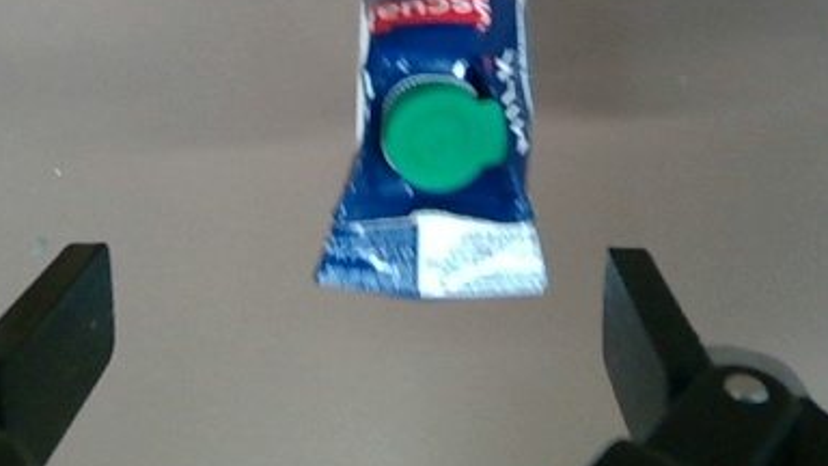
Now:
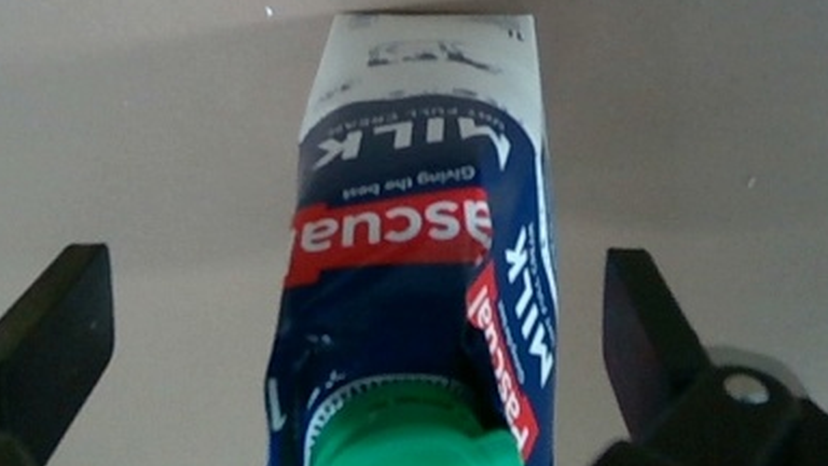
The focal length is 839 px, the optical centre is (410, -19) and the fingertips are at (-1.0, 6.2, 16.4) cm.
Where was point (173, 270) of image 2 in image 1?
[242, 145]
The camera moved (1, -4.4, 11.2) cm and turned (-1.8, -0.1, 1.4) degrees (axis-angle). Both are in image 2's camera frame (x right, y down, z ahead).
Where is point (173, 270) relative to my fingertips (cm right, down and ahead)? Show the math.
Same point in image 1: (242, 145)
Lens distortion: small
Corrected for the turn = (242, 145) rotated by (1.8, 0.1, -1.4) degrees = (248, 122)
Parallax in y = 122 - 270 = -148 px
Pixels from centre = 122 - (-19) = 141 px
Depth = (focal length × move down - pixels from centre × move ahead) / parallax = (839 × (-4.4) - 141 × 11.2) / (-148) = (-3691.6 - 1579.2) / (-148) = -5270.8 / (-148) = 35.6 cm
Right of the camera = (x - centre x) × depth / focal length = (173 - 410) × 35.6 / 839 = -10.1 cm
Down from the camera = (y - centre y) × depth / focal length = (270 - (-19)) × 35.6 / 839 = 12.3 cm
From the fingertips = (right, down, depth) - fingertips = (-10.1, 12.3, 35.6) - (-1.0, 6.2, 16.4) = (-9.1, 6.1, 19.2) cm
Between the fingers? no
